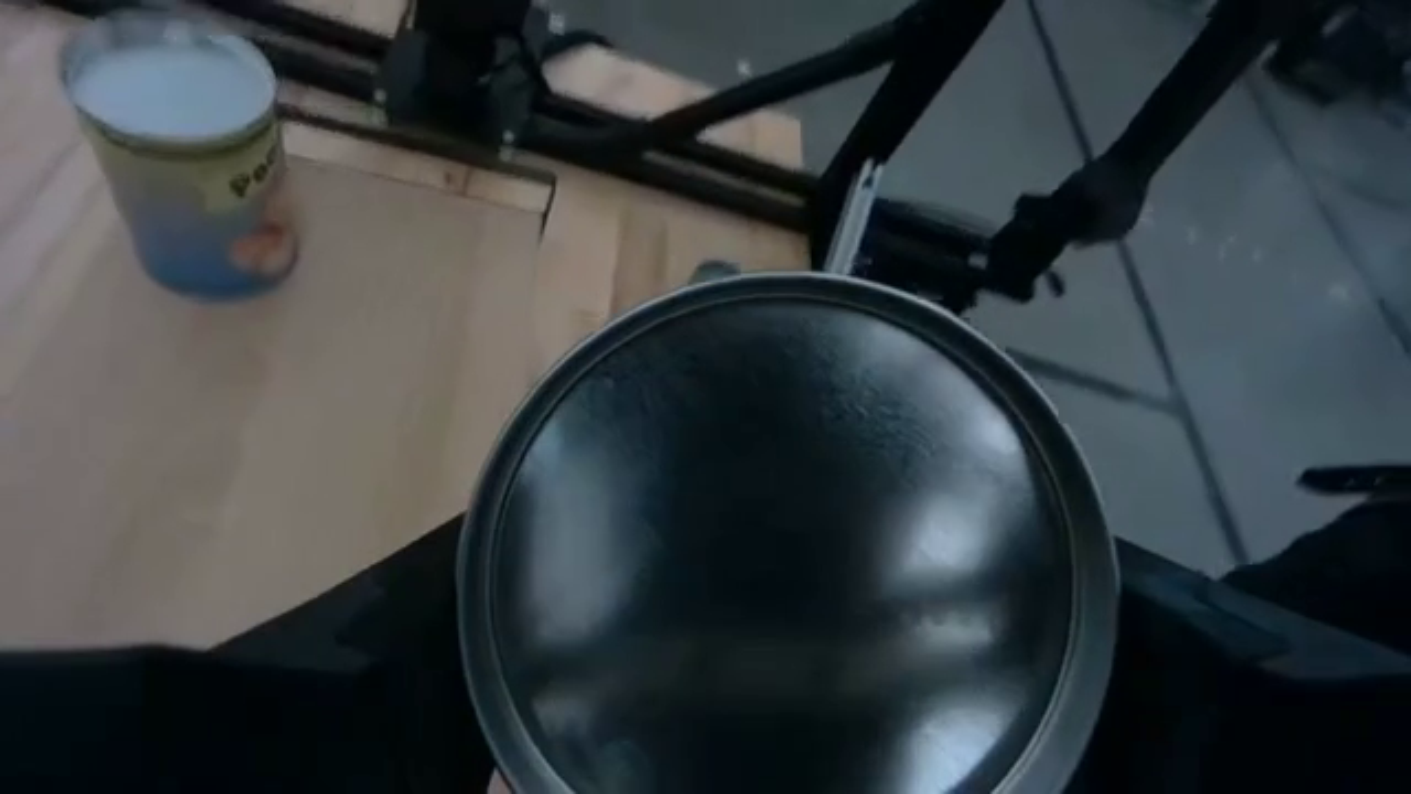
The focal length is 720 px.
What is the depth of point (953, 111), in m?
2.683
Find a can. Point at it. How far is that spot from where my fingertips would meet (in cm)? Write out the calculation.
Where the fingertips would meet: pixel (776, 528), depth ≈ 11.0 cm
Can: pixel (168, 80), depth ≈ 26.8 cm
Ahead = object depth − fingertip depth = 26.8 − 11.0 = 15.8 cm
Right of the fingertips ≈ -21.6 cm
Down from the fingertips ≈ -14.2 cm
Straight-line distance = √(ahead² + right² + down²) = √(15.8² + (-21.6)² + (-14.2)²) = 30.3 cm
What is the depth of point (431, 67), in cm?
58.6
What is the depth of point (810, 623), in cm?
7.3
